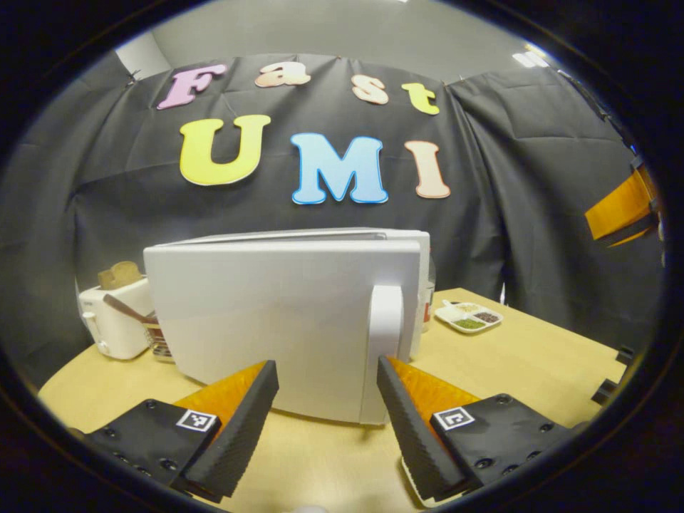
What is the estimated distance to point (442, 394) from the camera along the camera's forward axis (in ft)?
0.290

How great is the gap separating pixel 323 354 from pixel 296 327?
3.8 centimetres

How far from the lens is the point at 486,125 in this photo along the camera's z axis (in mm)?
853

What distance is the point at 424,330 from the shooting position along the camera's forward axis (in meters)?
0.514

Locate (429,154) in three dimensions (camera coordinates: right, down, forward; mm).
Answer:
(408, -528, 894)

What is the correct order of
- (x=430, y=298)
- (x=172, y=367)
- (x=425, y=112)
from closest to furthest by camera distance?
(x=172, y=367), (x=430, y=298), (x=425, y=112)

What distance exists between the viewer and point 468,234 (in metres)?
0.922

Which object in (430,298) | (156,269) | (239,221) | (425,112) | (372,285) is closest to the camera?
(372,285)

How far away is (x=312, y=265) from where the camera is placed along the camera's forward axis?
0.177 metres

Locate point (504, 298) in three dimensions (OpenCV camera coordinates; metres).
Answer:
(0.836, 0.236, 0.927)

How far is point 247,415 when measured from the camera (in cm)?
7.3

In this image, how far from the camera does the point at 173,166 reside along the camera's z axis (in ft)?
1.886

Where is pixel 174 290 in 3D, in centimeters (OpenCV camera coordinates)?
(-20.7, 4.8, 22.6)

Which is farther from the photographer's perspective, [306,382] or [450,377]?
[450,377]

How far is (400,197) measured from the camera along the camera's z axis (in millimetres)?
854

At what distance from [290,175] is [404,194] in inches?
17.60

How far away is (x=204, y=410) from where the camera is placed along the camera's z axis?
2.64 inches

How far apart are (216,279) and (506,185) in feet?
3.894

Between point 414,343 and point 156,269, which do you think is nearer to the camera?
point 156,269

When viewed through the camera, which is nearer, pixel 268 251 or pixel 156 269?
pixel 268 251

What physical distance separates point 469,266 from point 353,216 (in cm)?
59.0

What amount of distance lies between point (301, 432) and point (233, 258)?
26.4cm

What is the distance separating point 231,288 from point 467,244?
992mm
